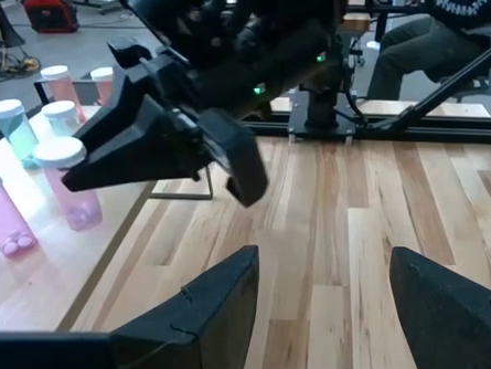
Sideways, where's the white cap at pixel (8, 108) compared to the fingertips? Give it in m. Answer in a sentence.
The left/right displacement of the white cap at pixel (8, 108) relative to the tool tip is 0.280 m left.
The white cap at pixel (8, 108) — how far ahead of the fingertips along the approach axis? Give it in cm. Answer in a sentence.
In the gripper's forward direction, the gap from the tips to the white cap at pixel (8, 108) measures 23.9 cm.
